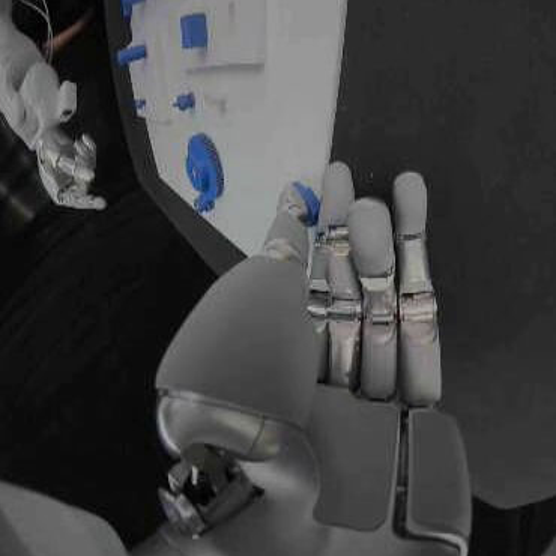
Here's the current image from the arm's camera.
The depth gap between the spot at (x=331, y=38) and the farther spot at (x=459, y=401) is 2 inches.
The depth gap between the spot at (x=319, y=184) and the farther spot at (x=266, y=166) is 1 inch.
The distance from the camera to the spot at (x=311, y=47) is 3 inches.
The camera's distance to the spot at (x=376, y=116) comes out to 4 inches.
